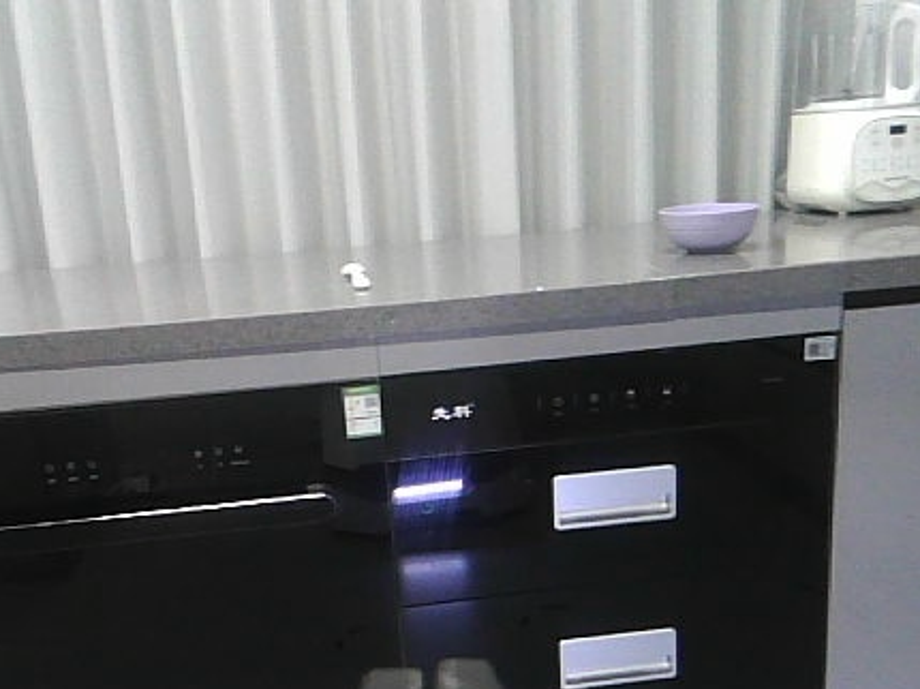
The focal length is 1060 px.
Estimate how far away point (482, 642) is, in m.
1.400
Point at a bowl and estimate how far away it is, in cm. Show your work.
Pixel: (698, 225)
Edges: (666, 228), (752, 228)
Span in pixels = 752 - 666 = 86 px
Real span ≈ 10.9 cm
Depth = focal length × real span / span in pixels = 1060 × 10.9 / 86 = 134.3 cm
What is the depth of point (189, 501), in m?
1.289
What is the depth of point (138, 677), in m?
1.347
